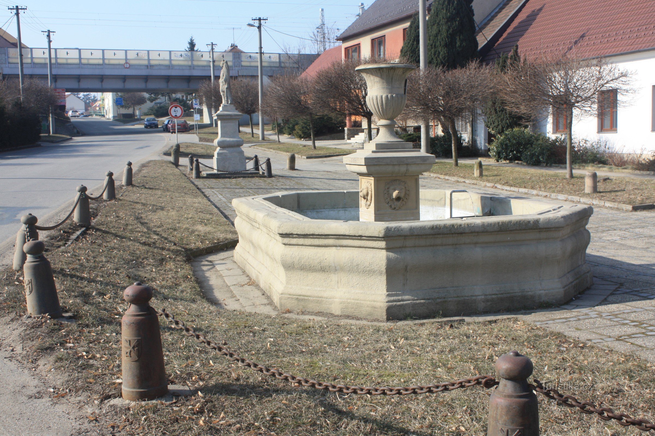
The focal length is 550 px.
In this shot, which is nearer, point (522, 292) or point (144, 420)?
point (144, 420)

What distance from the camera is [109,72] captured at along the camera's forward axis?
54.4 metres

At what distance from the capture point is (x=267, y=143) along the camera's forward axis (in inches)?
1652

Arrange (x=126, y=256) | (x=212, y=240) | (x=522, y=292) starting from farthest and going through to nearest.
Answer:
(x=212, y=240) → (x=126, y=256) → (x=522, y=292)

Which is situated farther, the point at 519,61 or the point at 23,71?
the point at 23,71

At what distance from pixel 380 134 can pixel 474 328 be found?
10.2 feet

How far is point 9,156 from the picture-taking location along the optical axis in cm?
2959

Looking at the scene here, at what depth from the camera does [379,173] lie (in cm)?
708

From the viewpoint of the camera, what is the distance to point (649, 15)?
20109 mm

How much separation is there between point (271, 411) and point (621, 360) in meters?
2.65

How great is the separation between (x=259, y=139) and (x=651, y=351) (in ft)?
142

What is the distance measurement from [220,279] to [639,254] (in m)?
6.30

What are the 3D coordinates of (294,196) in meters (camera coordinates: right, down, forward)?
(-0.55, -0.36, 9.26)

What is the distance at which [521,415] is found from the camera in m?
2.42

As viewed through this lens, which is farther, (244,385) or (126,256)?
(126,256)

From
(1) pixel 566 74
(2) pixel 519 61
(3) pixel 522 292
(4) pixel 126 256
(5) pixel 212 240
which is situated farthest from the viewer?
(2) pixel 519 61

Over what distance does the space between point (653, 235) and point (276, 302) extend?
24.4 feet

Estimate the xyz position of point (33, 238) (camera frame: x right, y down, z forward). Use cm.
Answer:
(-321, 22, 603)

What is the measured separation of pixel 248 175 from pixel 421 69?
784 centimetres

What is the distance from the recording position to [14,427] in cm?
329

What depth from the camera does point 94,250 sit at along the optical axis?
25.1ft

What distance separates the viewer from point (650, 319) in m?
5.27

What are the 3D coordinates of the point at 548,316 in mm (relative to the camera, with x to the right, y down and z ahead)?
(2210, 981, 5500)
